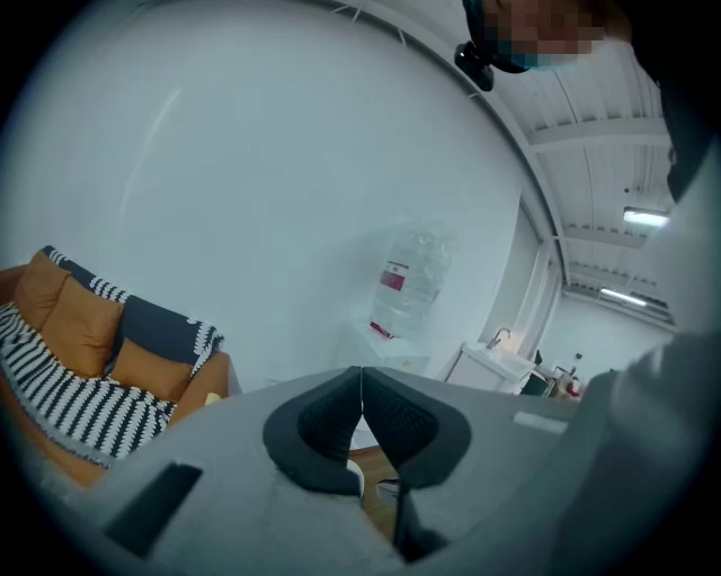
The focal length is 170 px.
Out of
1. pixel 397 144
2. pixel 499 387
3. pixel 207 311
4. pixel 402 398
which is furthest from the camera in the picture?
pixel 499 387

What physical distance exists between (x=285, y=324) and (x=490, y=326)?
1.806 meters

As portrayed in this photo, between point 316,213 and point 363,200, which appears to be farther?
point 363,200

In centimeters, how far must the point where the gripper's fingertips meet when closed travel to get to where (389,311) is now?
55.5

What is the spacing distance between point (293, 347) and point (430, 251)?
75.0cm

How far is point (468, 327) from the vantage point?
123.8 cm

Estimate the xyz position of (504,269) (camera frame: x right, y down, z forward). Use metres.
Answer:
(1.320, -0.147, 1.298)

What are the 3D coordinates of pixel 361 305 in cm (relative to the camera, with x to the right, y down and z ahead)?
(0.0, 10.0, 83.4)

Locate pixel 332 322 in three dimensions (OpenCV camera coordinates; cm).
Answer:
(-13.6, 17.9, 80.4)

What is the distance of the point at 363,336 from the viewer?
0.672 meters

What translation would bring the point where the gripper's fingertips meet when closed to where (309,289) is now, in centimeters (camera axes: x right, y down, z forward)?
(-23.6, -3.4, 62.0)

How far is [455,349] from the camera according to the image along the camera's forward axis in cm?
124.2

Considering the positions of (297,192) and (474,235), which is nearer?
(297,192)

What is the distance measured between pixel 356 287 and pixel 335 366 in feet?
1.476

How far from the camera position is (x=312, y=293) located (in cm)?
73.9

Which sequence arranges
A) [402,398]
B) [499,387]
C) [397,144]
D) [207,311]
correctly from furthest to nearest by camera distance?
[499,387] > [397,144] > [207,311] > [402,398]

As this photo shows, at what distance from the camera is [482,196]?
98.9 centimetres

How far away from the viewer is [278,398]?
6.9cm

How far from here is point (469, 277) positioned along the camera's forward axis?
1.093 m

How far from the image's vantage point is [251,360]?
0.705 m

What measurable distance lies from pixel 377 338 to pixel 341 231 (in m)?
0.481

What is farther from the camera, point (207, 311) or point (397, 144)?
point (397, 144)

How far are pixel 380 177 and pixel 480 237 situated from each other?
0.859 meters

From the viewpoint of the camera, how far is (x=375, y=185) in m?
0.721

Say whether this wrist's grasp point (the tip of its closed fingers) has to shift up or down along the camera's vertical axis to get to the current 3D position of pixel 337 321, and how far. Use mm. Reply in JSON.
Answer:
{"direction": "down", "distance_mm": 121}

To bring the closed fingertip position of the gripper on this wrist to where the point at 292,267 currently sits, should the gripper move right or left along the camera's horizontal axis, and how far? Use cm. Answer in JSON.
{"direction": "left", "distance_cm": 29.7}

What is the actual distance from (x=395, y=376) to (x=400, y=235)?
2.247 feet
